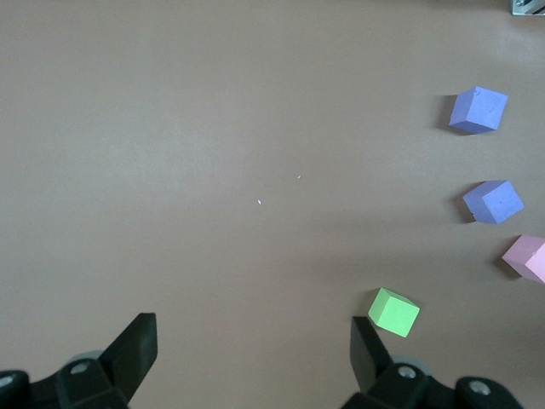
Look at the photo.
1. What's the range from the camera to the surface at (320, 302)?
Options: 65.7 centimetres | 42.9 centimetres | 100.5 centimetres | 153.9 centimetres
65.7 centimetres
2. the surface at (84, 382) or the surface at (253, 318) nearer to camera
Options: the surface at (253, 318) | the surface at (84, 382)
the surface at (84, 382)
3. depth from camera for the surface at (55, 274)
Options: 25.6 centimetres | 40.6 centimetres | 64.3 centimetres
64.3 centimetres
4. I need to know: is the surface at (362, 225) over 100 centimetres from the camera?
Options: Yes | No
No
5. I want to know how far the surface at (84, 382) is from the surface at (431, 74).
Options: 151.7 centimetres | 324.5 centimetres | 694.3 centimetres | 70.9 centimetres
70.9 centimetres
